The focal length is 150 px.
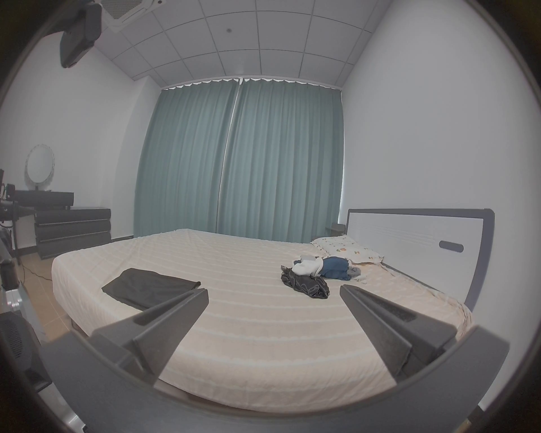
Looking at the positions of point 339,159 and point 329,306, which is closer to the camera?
point 329,306

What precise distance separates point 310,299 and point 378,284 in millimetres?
461

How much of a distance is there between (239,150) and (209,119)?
77.4 cm

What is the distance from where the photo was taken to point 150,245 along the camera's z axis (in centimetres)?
87.6

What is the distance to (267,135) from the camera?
191.9cm

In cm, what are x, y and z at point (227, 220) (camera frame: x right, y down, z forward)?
(-58.7, 5.6, 199.2)

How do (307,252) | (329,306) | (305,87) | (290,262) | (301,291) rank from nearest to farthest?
(329,306) → (301,291) → (290,262) → (307,252) → (305,87)

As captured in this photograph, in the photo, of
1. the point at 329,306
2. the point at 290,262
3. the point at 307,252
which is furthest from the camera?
the point at 307,252

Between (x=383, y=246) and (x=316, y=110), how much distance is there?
2.079 meters

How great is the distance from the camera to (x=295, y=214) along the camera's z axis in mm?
1977

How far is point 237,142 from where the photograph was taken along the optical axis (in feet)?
6.323

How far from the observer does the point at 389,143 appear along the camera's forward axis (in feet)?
3.149

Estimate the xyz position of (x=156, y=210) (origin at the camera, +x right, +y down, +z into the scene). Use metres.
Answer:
(-1.826, -0.099, 1.994)

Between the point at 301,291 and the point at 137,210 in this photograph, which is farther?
the point at 137,210

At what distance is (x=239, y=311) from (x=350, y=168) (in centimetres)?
194.0

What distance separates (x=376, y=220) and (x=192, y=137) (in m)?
2.605

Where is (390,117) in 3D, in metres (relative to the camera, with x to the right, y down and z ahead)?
(1.056, -0.869, 0.888)

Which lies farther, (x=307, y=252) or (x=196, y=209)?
(x=196, y=209)

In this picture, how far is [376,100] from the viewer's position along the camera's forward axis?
1.031 meters

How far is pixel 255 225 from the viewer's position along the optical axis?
198.9 cm

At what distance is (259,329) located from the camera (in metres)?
0.360

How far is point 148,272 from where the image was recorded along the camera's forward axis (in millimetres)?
500

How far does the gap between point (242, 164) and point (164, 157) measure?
134.7 cm
